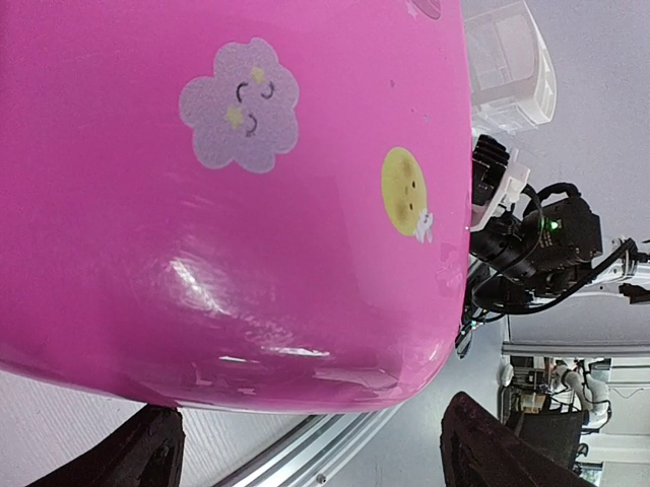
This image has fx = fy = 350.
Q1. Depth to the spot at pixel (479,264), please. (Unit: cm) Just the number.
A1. 70.0

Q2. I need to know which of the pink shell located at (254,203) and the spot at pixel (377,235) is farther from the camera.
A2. spot at pixel (377,235)

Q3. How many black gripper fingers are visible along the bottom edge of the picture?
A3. There are two black gripper fingers visible.

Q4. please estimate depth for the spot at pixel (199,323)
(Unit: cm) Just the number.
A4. 7.4

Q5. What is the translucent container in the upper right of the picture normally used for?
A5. Holding or storing items

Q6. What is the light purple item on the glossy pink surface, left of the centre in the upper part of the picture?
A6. It is a cloud-shaped sticker with a sleeping face.

